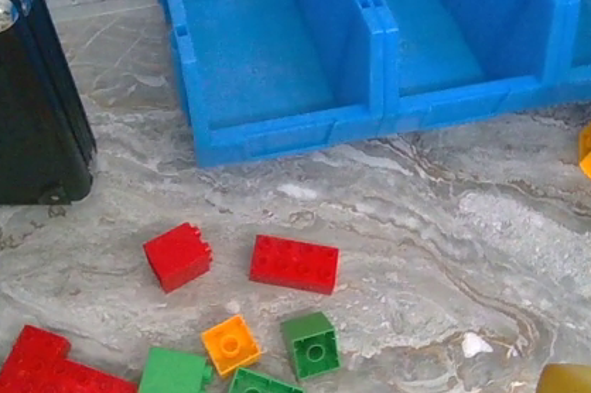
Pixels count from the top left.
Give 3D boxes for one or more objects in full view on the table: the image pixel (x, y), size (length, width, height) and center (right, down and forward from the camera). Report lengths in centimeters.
green toy brick: [310, 339]; [4.0, 3.4, 3.1]; [1.0, 10.4, 39.2] cm
orange toy brick: [231, 345]; [3.5, 3.2, 2.2]; [-4.4, 10.7, 39.0] cm
red toy brick: [178, 256]; [4.2, 3.3, 3.2]; [-8.7, 4.8, 41.4] cm

